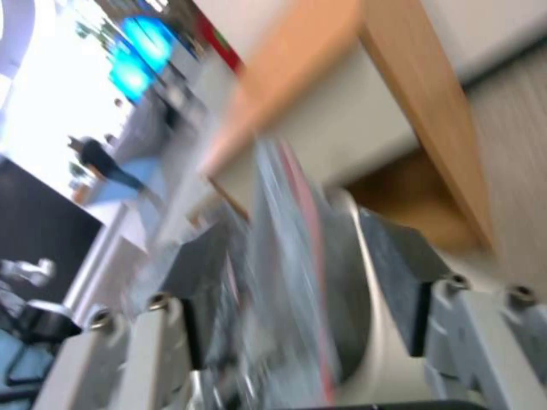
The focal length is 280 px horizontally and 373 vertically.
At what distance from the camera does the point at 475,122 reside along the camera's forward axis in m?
0.659

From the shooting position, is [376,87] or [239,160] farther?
[239,160]

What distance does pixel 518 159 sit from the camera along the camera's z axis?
1.824 ft

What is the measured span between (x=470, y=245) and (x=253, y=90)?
1.616 feet

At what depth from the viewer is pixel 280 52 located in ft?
1.612

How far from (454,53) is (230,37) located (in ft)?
1.906

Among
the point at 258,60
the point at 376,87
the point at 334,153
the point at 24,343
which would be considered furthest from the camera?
the point at 24,343

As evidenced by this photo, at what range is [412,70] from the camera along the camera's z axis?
40.2 cm

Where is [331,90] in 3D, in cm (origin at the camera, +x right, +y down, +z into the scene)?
(8.0, -12.2, 39.4)

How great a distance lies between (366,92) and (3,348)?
8.248ft

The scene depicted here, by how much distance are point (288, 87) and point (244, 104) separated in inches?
7.02

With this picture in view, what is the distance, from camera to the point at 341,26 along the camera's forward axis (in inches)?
12.94

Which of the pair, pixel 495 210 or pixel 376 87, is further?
pixel 495 210

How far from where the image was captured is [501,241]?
522mm

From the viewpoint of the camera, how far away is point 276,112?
42.5cm

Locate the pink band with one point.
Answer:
(310, 228)

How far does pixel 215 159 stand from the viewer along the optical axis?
54.0 centimetres

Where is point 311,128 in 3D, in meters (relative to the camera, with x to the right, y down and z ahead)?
(0.059, -0.092, 0.447)
